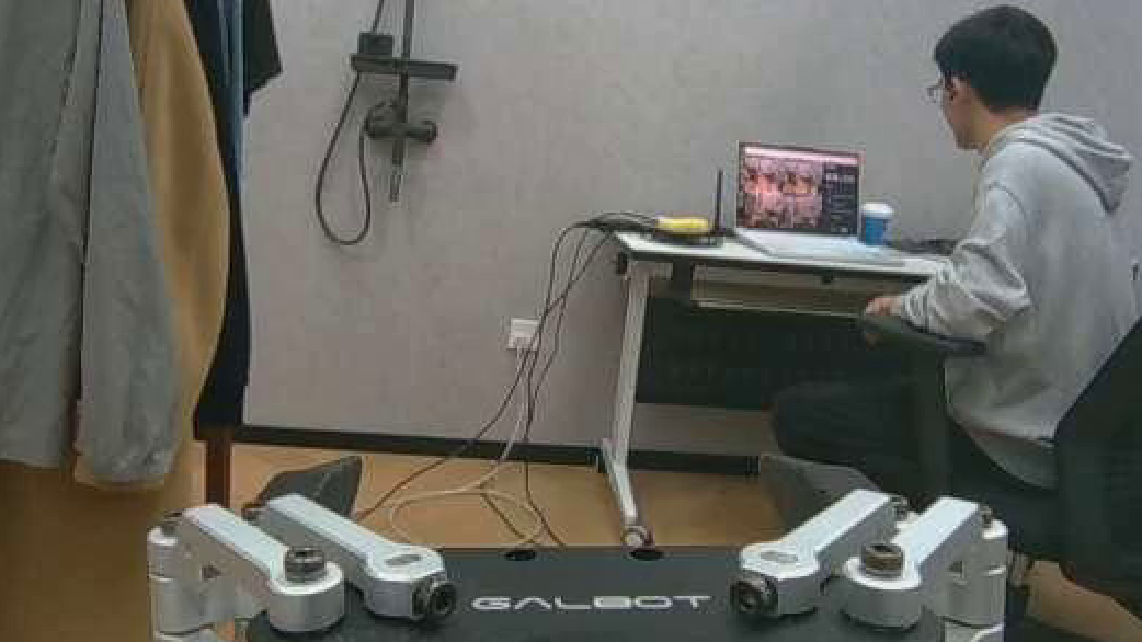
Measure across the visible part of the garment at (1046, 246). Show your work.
True span ~ 57.3 cm
Opposite edges: (960, 424), (1103, 130)
Apparent span = sqrt((1103 - 960)**2 + (424 - 130)**2) = 327 px
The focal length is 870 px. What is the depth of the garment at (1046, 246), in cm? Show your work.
Distance = focal length * true span / apparent span = 870 * 57.3 / 327 = 152.4 cm
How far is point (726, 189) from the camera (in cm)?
245.5
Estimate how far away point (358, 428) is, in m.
2.517
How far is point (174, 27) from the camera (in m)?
0.921
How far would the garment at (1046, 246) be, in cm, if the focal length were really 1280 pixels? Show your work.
Distance = focal length * true span / apparent span = 1280 * 57.3 / 327 = 224.3 cm
